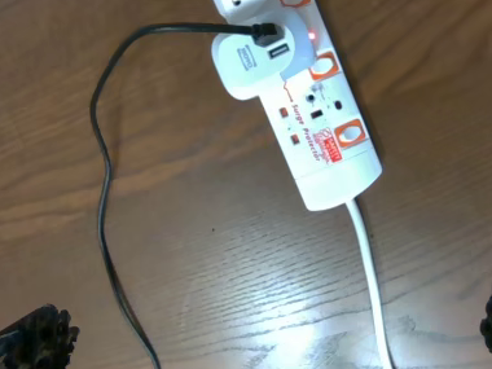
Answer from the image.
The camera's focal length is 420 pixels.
Question: How far forward must the end effector still travel before its fingertips come level with the white adapter block at (282, 70)?
Answer: 0.213 m.

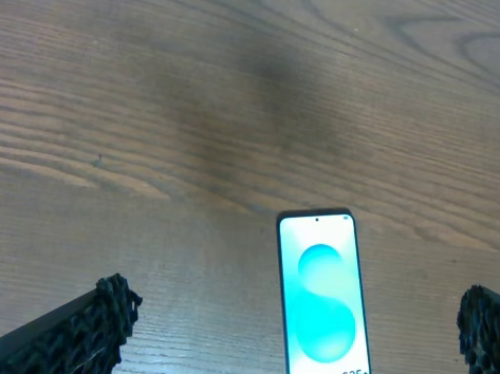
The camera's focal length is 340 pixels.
Question: How far forward must the end effector still travel before its fingertips come level with the phone at (320, 277)?
Answer: 0.172 m.

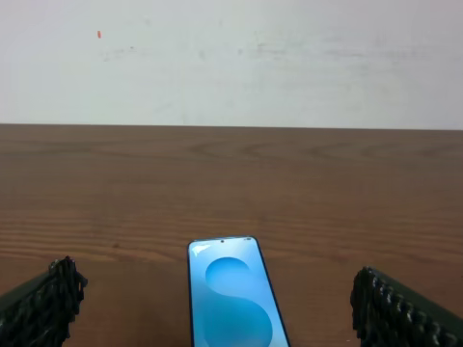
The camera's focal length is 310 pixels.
Question: How far forward must the end effector still travel before its fingertips come level with the phone at (236, 321)?
Answer: 0.106 m.

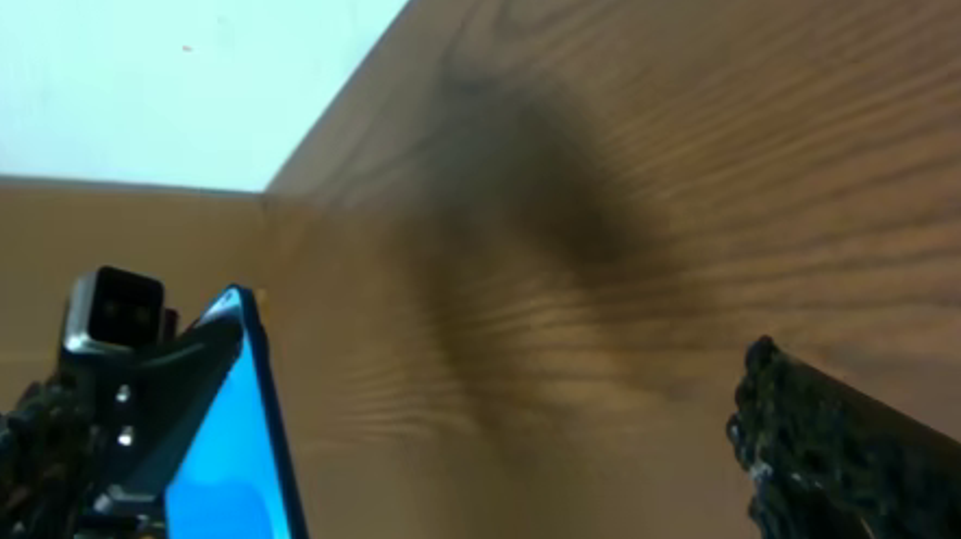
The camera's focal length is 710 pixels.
Question: How far forward must the end effector still travel before its fingertips come level with the phone at (233, 511)?
Answer: 0.114 m.

